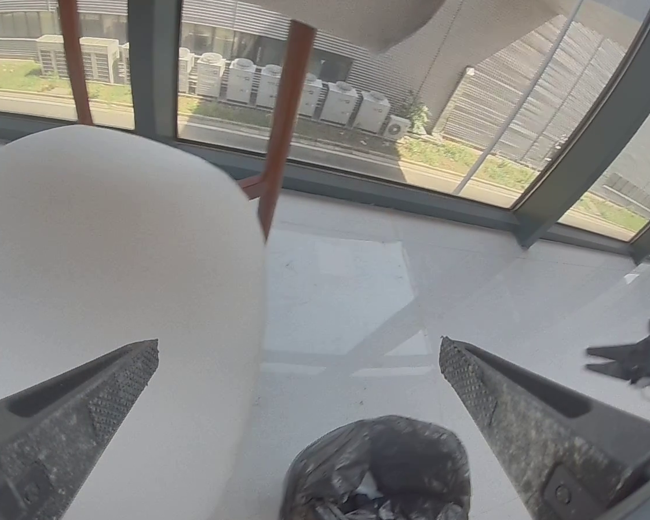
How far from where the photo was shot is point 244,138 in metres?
0.834

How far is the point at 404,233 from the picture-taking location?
108.1 centimetres

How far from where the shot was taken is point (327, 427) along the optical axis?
2.062 ft

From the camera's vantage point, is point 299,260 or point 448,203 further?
point 448,203

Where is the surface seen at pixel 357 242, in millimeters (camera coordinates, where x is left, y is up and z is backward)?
(-105, 53, -971)

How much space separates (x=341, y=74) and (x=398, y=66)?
158 millimetres

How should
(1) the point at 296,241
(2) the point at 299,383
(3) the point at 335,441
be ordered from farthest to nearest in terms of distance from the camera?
(1) the point at 296,241
(2) the point at 299,383
(3) the point at 335,441

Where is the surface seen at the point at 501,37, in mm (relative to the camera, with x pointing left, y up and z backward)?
(-510, 575, -622)

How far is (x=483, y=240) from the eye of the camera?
1.235 m

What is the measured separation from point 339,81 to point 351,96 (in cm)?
5.8

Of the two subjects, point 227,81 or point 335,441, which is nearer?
point 335,441

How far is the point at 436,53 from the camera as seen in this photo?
0.660m

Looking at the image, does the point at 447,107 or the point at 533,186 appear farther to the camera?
the point at 533,186

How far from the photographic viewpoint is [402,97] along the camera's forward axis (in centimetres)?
76.9

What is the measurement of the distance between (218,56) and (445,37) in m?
0.597

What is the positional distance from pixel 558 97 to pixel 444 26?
527 millimetres

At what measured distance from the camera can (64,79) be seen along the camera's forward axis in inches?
22.78

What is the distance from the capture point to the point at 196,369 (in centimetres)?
20.2

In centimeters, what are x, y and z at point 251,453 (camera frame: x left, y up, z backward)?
(13.2, -38.5, -54.6)

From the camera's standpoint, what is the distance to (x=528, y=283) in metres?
1.182

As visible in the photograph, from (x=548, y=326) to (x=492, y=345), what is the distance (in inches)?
14.88

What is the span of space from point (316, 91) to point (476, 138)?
569mm

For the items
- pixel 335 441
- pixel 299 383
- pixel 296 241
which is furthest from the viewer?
pixel 296 241
